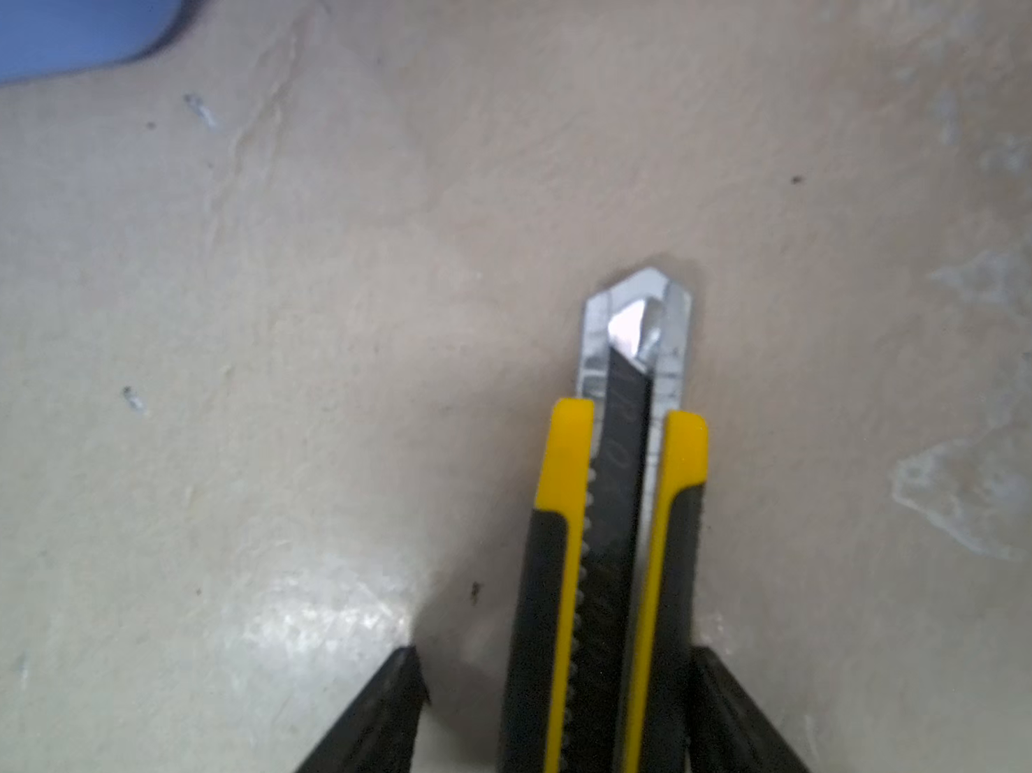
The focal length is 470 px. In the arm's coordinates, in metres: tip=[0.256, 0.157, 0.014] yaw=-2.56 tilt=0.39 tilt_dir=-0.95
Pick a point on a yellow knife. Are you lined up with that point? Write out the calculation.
Yellow knife: pixel (615, 508)
Going straight down, the gripper lands at: (548, 683)
Error right in the picture ~ 0.013 m
Error up in the picture ~ 0.034 m
Picture right, in the arm's axes = (cos(yaw), sin(yaw)) = (cos(-2.56), sin(-2.56)) = (-0.836, -0.549)
Picture up, in the arm's axes = (-sin(yaw), cos(yaw)) = (0.549, -0.836)
Move = error right * picture right + error up * picture up = 0.013 * (-0.836, -0.549) + 0.034 * (0.549, -0.836) = (0.008, -0.036) m
Goal = tip + move = (0.256, 0.157) + (0.008, -0.036) = (0.264, 0.121) m
Length of the move = sqrt(0.008**2 + (-0.036)**2) = 0.037 m
Lined up (within 0.02 m)? 0.037 >= 0.02, so no
